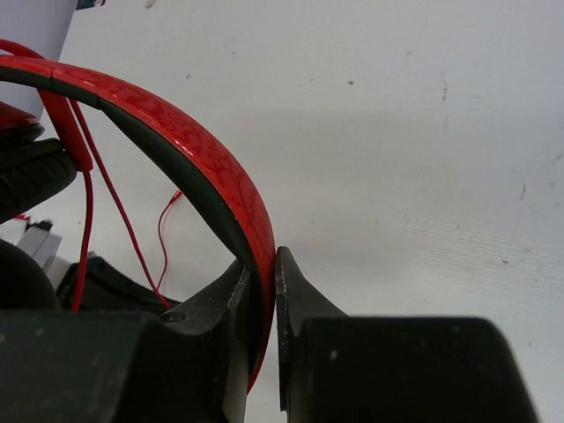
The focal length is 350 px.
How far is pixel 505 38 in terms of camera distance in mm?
360

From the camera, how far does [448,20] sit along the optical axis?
15.36 inches

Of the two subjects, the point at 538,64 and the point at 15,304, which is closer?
the point at 15,304

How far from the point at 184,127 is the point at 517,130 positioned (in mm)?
356

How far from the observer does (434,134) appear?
37.5cm

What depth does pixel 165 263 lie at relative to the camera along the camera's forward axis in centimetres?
51.5

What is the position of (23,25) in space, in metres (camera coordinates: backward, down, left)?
(-0.738, -0.411, 0.558)

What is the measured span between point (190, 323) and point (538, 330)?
0.344 metres

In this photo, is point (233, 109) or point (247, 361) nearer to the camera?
point (247, 361)

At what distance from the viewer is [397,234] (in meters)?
0.373

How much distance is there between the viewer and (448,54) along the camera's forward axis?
383 millimetres

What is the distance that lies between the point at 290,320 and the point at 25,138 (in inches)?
4.74

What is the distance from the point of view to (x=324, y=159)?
42.9 cm

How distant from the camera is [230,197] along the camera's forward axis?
4.09 inches

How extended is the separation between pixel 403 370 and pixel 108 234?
63.4 centimetres

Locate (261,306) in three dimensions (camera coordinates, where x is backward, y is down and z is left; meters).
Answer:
(-0.116, 0.030, 0.007)

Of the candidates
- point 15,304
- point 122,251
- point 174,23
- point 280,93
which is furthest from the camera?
point 174,23
